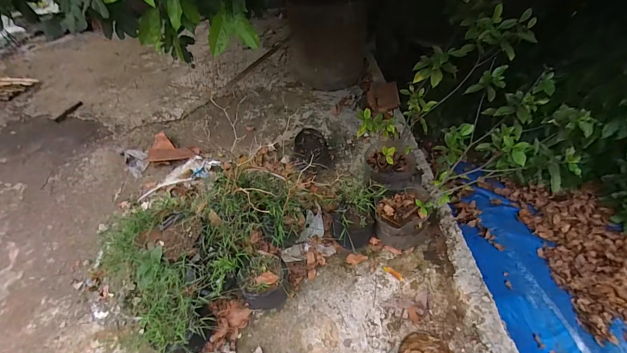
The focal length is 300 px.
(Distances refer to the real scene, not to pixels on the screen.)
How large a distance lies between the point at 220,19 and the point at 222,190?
63.8 centimetres

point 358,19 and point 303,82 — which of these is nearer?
point 358,19

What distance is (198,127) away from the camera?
2.08 meters

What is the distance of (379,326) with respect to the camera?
1222mm

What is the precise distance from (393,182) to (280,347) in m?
0.85

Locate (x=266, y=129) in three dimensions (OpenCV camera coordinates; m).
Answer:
(-0.308, -0.308, 2.005)

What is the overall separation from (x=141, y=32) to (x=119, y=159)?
1128 mm

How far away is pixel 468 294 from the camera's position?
4.147 ft

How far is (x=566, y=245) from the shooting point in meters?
1.97

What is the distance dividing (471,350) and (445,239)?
464mm

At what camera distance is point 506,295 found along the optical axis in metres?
1.69

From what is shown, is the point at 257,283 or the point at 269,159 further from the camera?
the point at 269,159

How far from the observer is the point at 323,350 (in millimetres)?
1183

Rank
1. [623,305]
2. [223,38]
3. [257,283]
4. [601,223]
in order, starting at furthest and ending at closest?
[601,223] > [623,305] > [257,283] > [223,38]

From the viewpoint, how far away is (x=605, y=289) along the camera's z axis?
5.786 ft

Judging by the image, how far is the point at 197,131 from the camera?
6.750 ft

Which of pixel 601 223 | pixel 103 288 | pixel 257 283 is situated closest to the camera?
pixel 257 283

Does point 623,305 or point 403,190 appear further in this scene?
point 623,305

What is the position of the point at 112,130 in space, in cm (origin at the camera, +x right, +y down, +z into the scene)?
(-137.8, -31.8, 208.7)

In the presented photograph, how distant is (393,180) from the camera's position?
1.44m

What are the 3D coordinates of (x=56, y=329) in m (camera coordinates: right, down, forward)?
(-1.083, 0.643, 1.283)

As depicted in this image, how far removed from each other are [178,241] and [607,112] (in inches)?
80.02

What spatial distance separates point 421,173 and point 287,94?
114.6 centimetres
